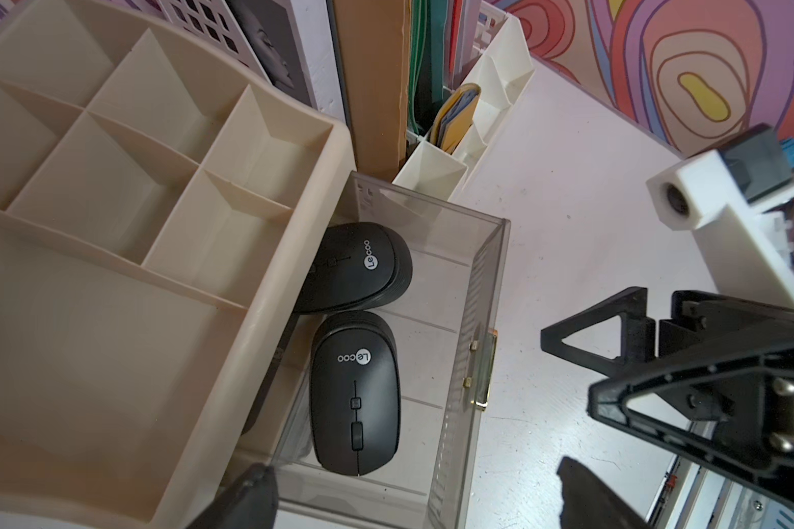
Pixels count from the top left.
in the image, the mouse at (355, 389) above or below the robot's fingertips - Above.
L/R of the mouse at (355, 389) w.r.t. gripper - Left.
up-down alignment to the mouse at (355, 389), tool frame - 6.4 centimetres down.
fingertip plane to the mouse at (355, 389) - 10.6 centimetres.
